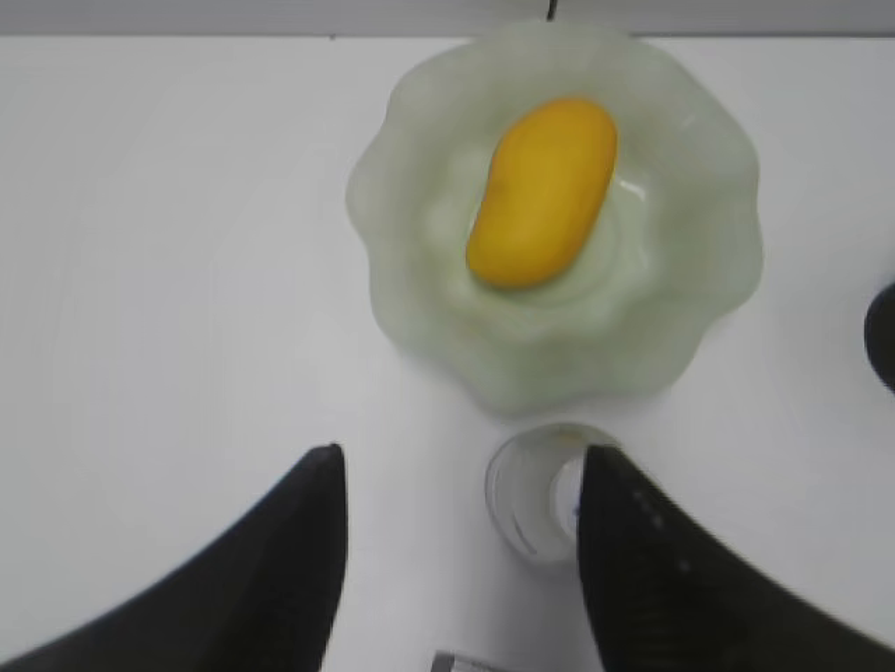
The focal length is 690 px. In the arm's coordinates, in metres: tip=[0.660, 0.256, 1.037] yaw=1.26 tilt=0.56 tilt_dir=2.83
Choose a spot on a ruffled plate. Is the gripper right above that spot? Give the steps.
Ruffled plate: at (705, 303)
Going straight down, the gripper lands at: (453, 466)
Gap right in the picture ≈ 0.121 m
Gap up in the picture ≈ 0.081 m
Picture right, in the arm's axes = (cos(yaw), sin(yaw)) = (cos(1.26), sin(1.26)) = (0.306, 0.952)
Picture up, in the arm's axes = (-sin(yaw), cos(yaw)) = (-0.952, 0.306)
Move = gap right × picture right + gap up × picture up = 0.121 × (0.306, 0.952) + 0.081 × (-0.952, 0.306) = (-0.040, 0.140) m
New position = tip + move = (0.660, 0.256) + (-0.040, 0.140) = (0.620, 0.396) m
Distance to move = √((-0.040)² + 0.140²) = 0.146 m
Lined up (within 0.02 m)? 0.146 ≥ 0.02, so no
